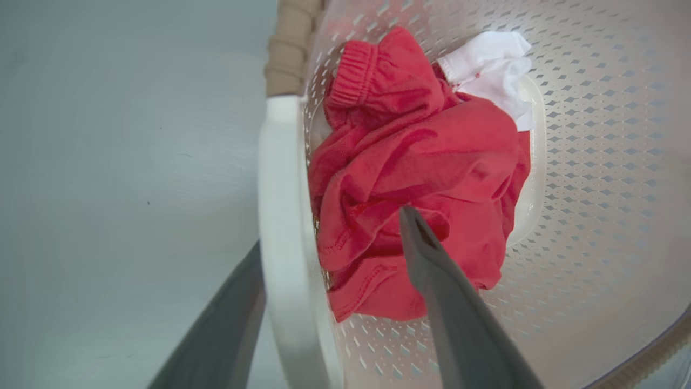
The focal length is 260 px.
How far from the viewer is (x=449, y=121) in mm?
118

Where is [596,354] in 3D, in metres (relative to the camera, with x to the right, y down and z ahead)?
(0.180, 0.106, 0.179)

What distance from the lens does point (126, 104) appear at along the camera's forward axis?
0.538 ft

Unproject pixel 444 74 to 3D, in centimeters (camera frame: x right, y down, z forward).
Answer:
(6.5, -8.9, 17.4)

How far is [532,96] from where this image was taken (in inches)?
8.61

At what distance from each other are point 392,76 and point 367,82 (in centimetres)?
1.2

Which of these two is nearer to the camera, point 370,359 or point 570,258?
point 370,359

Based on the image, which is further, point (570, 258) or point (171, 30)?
point (570, 258)

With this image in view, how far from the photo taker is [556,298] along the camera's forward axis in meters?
0.221

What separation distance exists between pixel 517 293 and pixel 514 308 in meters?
0.016

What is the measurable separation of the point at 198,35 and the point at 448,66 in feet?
0.545

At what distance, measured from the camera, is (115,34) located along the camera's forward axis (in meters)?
0.155

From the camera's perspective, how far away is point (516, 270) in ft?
0.811

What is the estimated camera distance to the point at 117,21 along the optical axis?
0.507ft

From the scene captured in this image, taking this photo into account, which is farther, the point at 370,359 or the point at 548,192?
the point at 548,192

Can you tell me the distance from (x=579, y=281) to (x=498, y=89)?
0.588 ft

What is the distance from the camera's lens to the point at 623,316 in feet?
0.615

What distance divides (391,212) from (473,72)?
118mm

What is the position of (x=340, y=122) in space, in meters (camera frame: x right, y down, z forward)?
(-0.003, -0.045, 0.138)

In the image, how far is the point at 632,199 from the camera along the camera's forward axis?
0.196 m

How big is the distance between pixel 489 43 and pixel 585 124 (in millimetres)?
121
